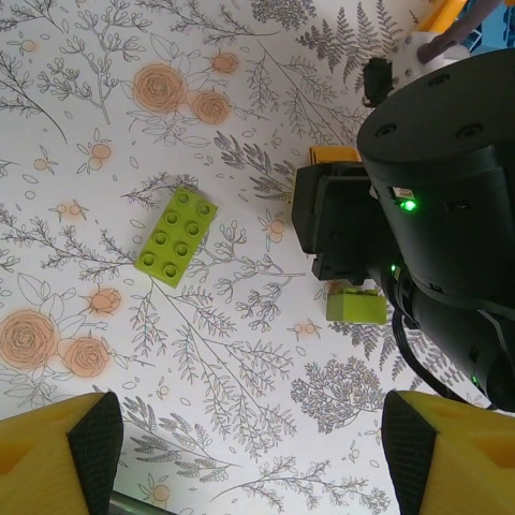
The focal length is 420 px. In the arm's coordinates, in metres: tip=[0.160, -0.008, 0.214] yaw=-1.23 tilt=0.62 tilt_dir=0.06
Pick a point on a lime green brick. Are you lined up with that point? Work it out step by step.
Lime green brick: at (177, 237)
Where the gripper would land, going straight down: (192, 348)
Gap right in the picture ≈ -0.012 m
Gap up in the picture ≈ 0.076 m
Picture right, in the arm's axes = (cos(yaw), sin(yaw)) = (cos(-1.23), sin(-1.23)) = (0.334, -0.942)
Picture up, in the arm's axes = (-sin(yaw), cos(yaw)) = (0.942, 0.334)
Move = gap right × picture right + gap up × picture up = -0.012 × (0.334, -0.942) + 0.076 × (0.942, 0.334) = (0.068, 0.037) m
Goal = tip + move = (0.160, -0.008) + (0.068, 0.037) = (0.228, 0.029) m
Distance to move = √(0.068² + 0.037²) = 0.077 m
Lined up (within 0.02 m)? 0.077 ≥ 0.02, so no
